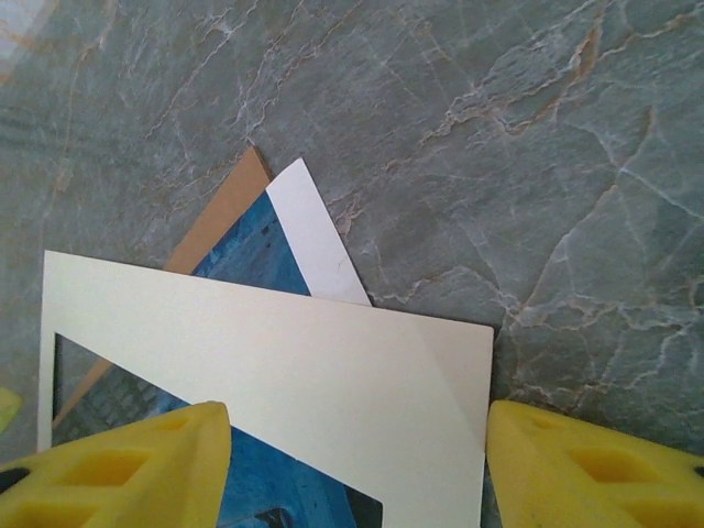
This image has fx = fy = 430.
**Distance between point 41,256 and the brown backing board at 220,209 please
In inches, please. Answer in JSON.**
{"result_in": 8.5}

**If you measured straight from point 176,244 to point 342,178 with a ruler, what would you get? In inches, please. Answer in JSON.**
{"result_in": 3.7}

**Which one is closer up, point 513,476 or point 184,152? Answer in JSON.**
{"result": "point 513,476"}

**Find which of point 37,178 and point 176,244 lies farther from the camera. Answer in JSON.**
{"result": "point 37,178"}

